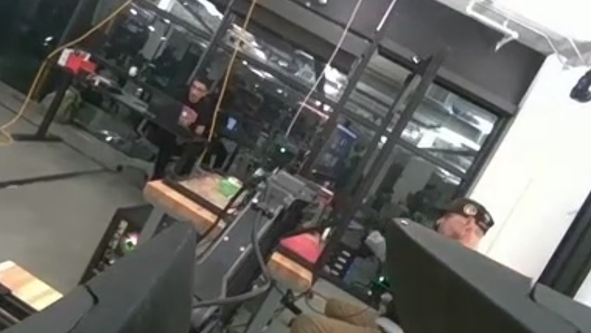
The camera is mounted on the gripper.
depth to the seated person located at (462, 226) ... 8 ft.
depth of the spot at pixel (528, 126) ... 16 ft.
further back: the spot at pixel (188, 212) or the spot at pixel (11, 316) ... The spot at pixel (188, 212).
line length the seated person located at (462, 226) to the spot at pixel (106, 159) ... 14 ft.
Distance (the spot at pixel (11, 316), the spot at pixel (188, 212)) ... 4 ft.
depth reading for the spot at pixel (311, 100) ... 16 ft.
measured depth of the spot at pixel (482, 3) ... 15 ft.
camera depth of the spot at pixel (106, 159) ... 18 ft.
